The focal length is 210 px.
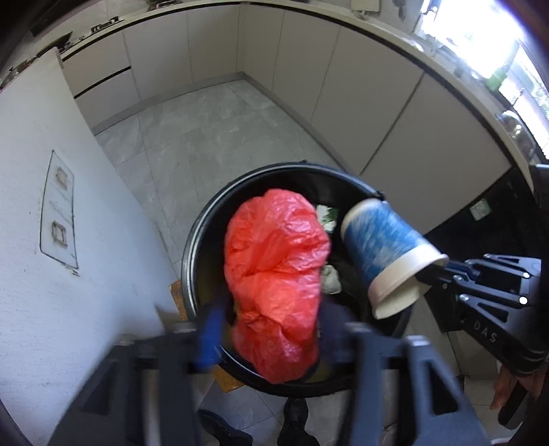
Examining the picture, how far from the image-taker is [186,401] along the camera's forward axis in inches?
1.71

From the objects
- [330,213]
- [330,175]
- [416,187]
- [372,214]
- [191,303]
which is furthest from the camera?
[416,187]

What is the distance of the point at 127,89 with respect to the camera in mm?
986

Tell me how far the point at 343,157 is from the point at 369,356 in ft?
3.806

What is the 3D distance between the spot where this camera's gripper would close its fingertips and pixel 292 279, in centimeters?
3.0

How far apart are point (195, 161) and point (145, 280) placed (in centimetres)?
80.2

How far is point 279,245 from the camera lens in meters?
0.111

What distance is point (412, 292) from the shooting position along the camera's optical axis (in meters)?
0.165

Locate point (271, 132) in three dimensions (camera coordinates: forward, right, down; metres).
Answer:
(1.193, 0.025, -0.629)

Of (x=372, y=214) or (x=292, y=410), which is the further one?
(x=292, y=410)

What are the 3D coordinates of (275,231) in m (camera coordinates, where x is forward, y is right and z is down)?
(0.114, 0.004, -0.002)

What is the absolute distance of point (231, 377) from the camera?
12.93 inches

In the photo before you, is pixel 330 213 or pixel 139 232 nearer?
pixel 330 213

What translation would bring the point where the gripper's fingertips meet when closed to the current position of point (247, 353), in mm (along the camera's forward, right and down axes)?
(-27, -11, 32)

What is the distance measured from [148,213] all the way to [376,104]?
3.815 feet

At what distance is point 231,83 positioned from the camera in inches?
56.14

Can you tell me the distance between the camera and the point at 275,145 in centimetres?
115.0

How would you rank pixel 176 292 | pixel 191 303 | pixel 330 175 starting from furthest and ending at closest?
1. pixel 176 292
2. pixel 330 175
3. pixel 191 303

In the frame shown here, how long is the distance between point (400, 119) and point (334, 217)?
71.4cm

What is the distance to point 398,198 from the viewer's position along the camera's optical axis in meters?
0.838

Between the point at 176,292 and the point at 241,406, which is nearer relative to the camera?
the point at 176,292

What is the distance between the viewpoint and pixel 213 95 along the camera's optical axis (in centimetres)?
133.0

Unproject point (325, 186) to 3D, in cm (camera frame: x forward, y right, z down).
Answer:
(24.3, 7.1, -5.8)

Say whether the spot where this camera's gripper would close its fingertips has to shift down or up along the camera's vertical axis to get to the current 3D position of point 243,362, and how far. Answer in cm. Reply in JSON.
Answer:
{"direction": "down", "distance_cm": 7.3}

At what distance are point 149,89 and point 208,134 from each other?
2.328ft

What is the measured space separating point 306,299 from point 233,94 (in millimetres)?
1700

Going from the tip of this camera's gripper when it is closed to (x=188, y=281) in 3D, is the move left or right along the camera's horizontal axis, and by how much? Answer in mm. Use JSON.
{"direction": "left", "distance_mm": 67}
